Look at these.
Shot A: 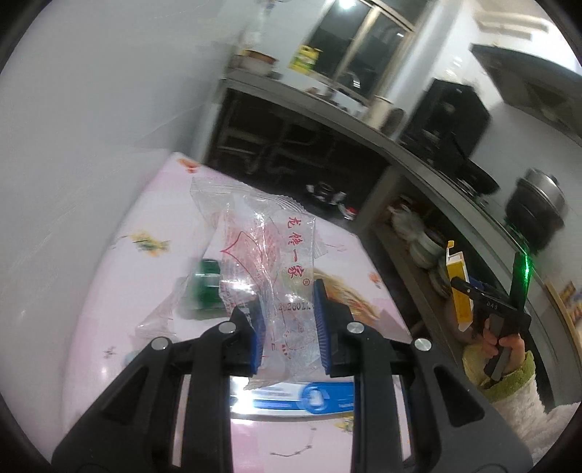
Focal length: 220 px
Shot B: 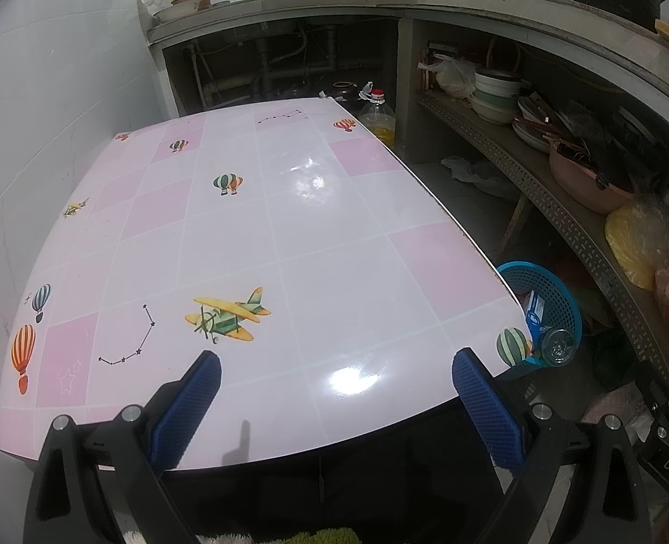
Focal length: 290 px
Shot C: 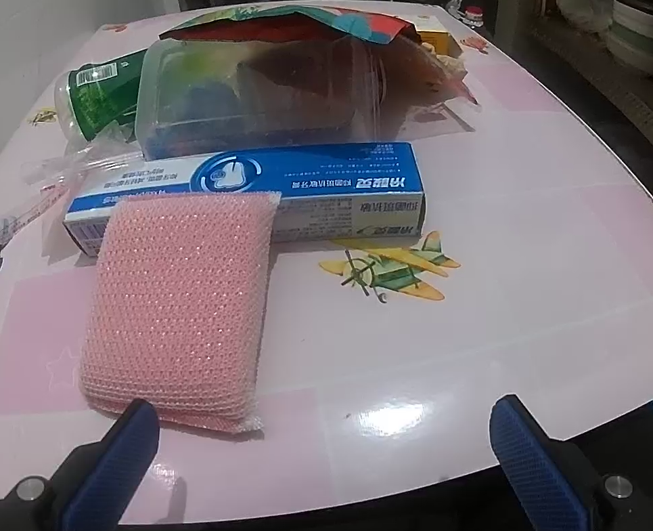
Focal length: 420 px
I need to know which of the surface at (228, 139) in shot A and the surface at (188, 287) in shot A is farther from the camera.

I think the surface at (228, 139) in shot A.

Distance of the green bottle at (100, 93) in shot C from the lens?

The depth is 10.6 in.

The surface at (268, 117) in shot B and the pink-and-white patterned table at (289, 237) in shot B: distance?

Approximately 13.2 in.

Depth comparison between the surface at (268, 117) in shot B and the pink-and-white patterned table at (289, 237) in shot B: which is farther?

It's the surface at (268, 117) in shot B.

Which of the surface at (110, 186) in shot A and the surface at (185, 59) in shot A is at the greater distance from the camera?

It's the surface at (185, 59) in shot A.

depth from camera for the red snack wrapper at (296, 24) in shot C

It's roughly 7.0 in from the lens.

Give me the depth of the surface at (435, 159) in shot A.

Its depth is about 40.3 in.

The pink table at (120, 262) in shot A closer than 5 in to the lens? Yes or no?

No.

